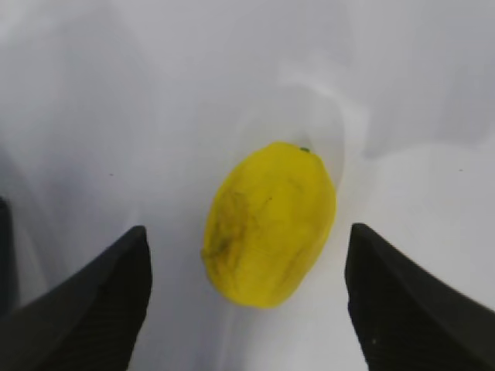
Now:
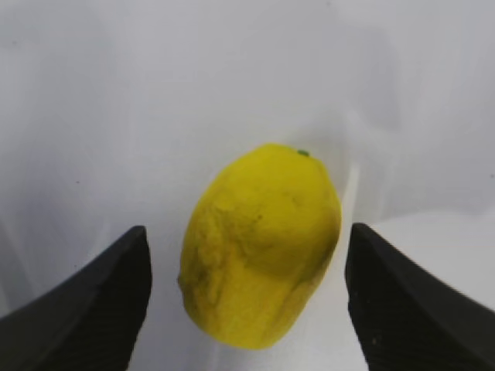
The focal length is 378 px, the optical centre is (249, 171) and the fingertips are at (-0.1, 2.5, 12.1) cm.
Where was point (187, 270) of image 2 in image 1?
[209, 243]
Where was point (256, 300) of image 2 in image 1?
[267, 264]
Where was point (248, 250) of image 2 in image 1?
[261, 224]
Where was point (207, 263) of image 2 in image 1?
[227, 236]
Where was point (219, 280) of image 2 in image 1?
[237, 249]
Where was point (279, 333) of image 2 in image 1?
[286, 293]
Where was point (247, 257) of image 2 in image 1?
[260, 230]
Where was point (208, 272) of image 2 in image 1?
[228, 243]
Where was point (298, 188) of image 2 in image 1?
[301, 177]
